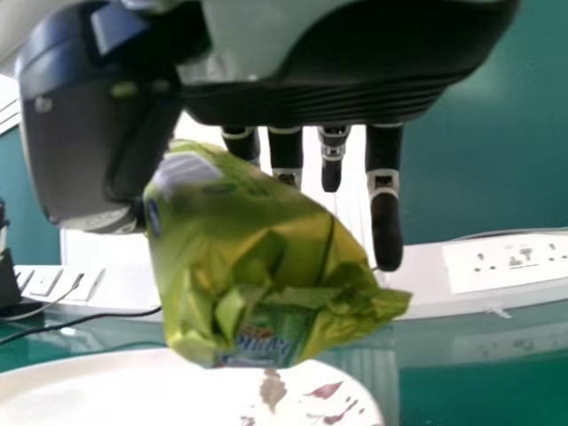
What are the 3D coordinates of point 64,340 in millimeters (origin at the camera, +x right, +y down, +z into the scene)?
(-359, 191, 408)

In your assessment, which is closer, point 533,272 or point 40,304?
point 533,272

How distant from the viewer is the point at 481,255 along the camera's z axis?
43.9 centimetres

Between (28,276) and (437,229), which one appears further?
(28,276)

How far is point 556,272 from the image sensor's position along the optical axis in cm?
37.8

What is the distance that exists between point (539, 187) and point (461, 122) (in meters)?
0.168

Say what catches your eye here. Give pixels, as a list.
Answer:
- plate (107, 390)
- packet (256, 257)

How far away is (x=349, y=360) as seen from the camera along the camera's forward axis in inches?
12.19

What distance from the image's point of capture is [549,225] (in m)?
0.450

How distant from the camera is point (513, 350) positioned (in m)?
0.270

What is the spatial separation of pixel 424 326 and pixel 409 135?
31.2 cm

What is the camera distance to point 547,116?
46.6 cm

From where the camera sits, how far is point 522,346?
27.2cm

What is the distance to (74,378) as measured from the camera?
0.778 feet

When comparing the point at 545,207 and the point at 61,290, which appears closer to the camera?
the point at 545,207

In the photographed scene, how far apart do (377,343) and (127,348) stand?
323mm

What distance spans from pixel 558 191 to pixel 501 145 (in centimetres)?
12.3

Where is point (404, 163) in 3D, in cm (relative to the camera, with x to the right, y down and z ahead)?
(16.8, -8.2, 53.4)
